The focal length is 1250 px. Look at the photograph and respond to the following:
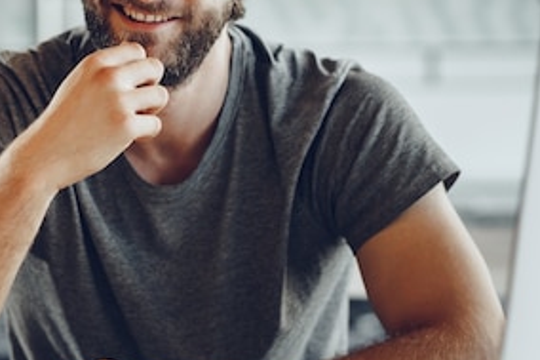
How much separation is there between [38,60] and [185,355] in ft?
1.41

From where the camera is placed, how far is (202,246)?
5.03ft

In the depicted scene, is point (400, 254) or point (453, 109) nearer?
point (400, 254)

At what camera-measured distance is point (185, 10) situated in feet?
4.96

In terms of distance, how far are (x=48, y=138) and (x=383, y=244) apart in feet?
1.35

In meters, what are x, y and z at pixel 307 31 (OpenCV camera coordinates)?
(0.26, -1.06, 8.88)

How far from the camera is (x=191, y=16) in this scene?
1.52 meters

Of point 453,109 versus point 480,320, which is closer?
point 480,320

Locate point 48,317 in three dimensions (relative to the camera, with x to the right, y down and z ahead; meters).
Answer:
(-0.28, 0.17, 1.57)

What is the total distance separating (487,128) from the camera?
8.34 m

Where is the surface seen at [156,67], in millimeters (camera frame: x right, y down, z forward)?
(-125, -124, 1378)

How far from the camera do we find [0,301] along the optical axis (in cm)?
134

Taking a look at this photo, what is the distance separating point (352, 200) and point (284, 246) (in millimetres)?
106

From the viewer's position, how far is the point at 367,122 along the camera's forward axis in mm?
1527

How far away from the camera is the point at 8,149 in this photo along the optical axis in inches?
53.5

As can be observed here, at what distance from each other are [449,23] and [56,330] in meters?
7.53

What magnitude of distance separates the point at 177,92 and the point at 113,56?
0.22 metres

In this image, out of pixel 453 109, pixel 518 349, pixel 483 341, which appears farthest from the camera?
pixel 453 109

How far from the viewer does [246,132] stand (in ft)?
5.18

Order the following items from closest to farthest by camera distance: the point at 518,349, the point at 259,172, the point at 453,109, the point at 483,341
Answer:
the point at 518,349 → the point at 483,341 → the point at 259,172 → the point at 453,109

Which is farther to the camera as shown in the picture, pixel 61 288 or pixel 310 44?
pixel 310 44

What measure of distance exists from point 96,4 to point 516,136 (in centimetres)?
699

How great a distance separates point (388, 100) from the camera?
156 centimetres
